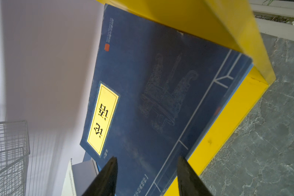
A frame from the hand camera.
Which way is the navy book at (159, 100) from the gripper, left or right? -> Right.
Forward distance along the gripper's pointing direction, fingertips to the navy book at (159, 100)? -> 1.2 in.
